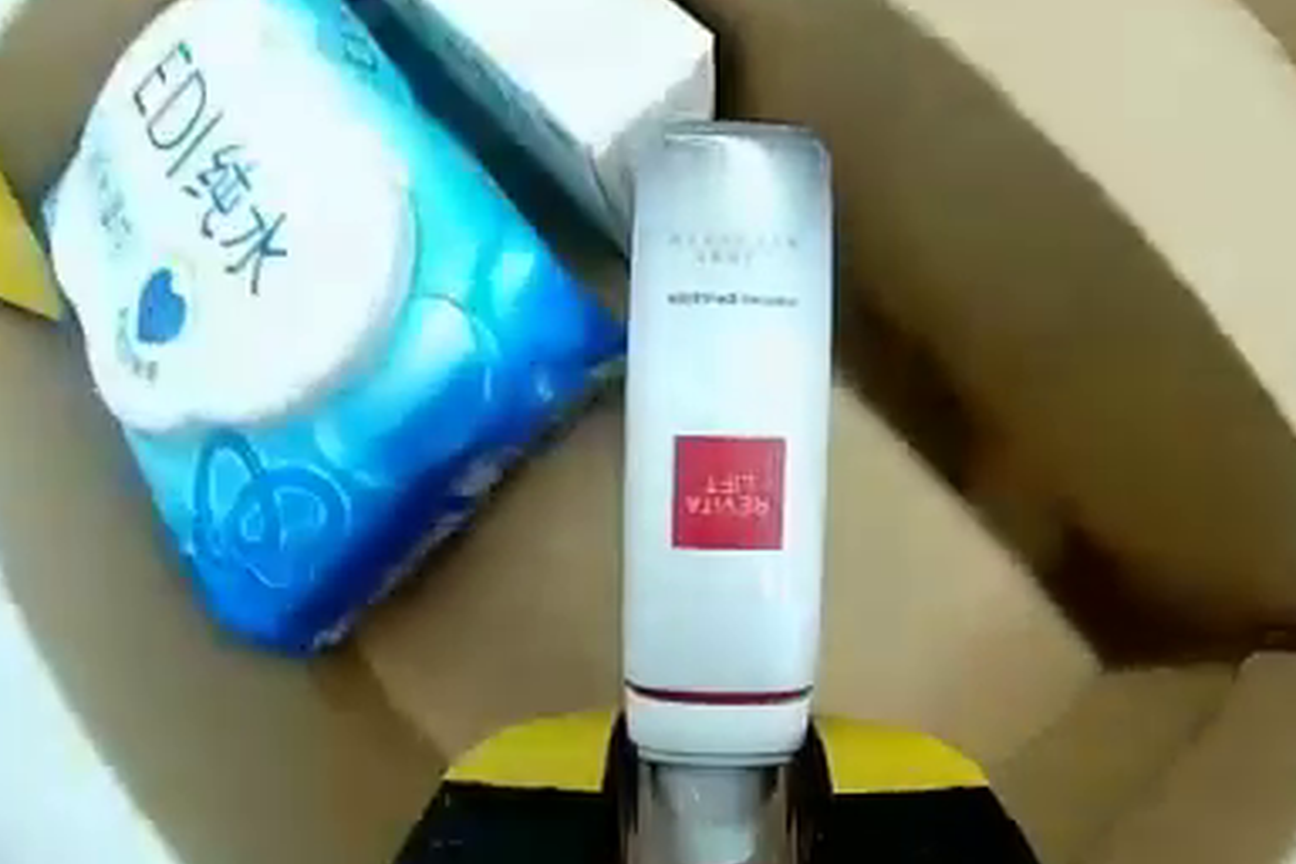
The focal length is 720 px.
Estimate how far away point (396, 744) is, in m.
0.139
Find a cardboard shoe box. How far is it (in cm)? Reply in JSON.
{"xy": [1182, 217], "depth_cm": 7.7}
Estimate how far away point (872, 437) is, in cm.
15.8
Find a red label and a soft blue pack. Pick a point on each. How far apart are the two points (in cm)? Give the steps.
Red label: at (730, 480), depth ≈ 9.5 cm
Soft blue pack: at (335, 335), depth ≈ 10.2 cm
Offset in the image plane ≈ 6.5 cm
Depth offset = 10.2 - 9.5 = 0.7 cm
Distance = √(offset in the image plane² + depth offset²) = √(6.5² + 0.7²) = 6.5 cm
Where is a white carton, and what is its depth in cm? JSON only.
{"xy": [582, 59], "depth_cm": 10.3}
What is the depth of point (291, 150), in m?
0.106
